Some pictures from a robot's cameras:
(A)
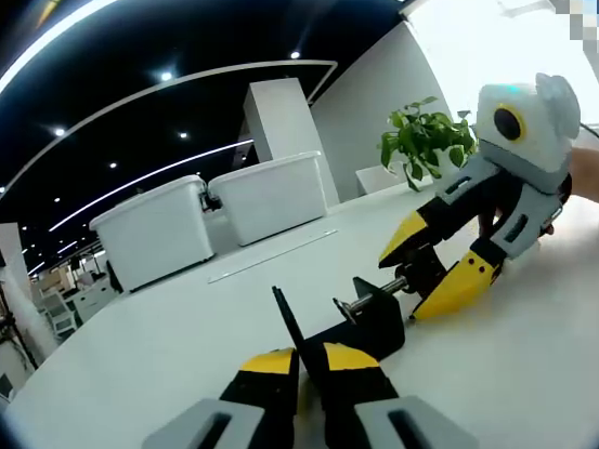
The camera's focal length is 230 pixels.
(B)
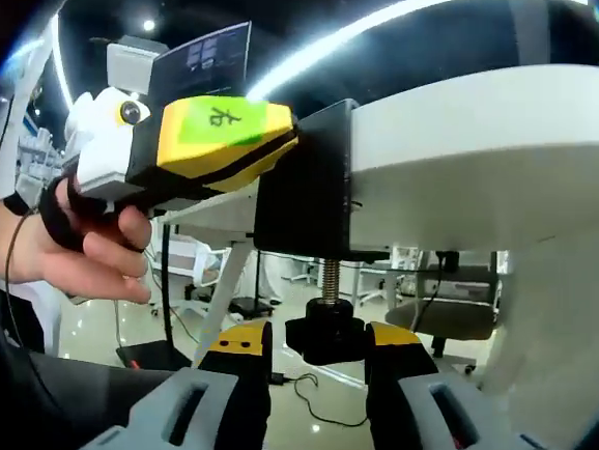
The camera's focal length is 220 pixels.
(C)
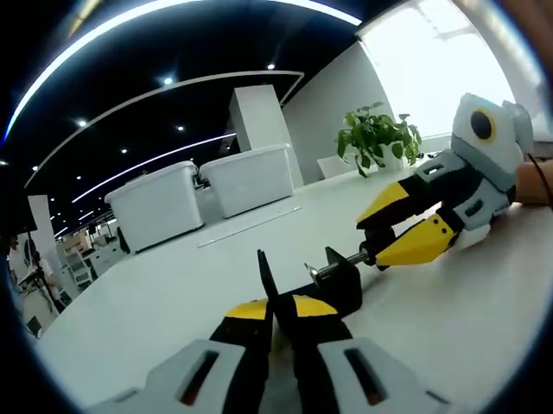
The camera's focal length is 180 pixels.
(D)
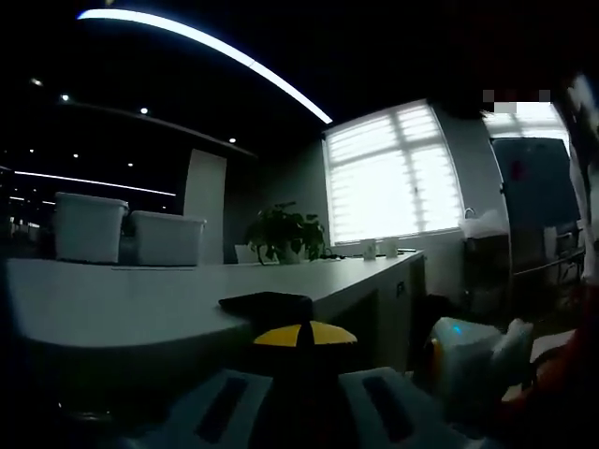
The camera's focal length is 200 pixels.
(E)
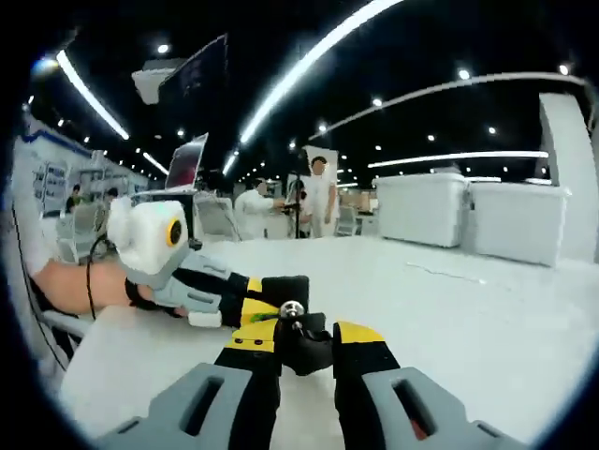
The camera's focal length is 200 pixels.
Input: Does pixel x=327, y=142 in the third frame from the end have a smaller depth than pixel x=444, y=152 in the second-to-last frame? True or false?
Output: false
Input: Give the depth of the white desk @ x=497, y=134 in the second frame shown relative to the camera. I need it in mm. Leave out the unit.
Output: 33
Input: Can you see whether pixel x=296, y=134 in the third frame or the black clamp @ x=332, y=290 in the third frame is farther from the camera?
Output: pixel x=296, y=134 in the third frame
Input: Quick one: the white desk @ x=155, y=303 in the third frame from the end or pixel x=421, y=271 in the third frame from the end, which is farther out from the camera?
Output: white desk @ x=155, y=303 in the third frame from the end
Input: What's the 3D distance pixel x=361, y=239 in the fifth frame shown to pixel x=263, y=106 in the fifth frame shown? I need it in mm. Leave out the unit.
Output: 3171
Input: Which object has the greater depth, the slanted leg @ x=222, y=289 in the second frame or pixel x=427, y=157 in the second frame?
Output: slanted leg @ x=222, y=289 in the second frame
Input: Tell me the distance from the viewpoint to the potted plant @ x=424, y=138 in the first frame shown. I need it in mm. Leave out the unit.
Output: 623
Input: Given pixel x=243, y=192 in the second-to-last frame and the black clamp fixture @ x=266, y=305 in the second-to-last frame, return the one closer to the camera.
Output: black clamp fixture @ x=266, y=305 in the second-to-last frame
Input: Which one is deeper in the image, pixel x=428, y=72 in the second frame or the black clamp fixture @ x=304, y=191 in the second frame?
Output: pixel x=428, y=72 in the second frame
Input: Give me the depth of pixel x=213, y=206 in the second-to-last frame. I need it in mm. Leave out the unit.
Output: 3023
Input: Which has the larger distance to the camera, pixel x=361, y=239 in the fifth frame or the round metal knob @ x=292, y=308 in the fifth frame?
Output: pixel x=361, y=239 in the fifth frame
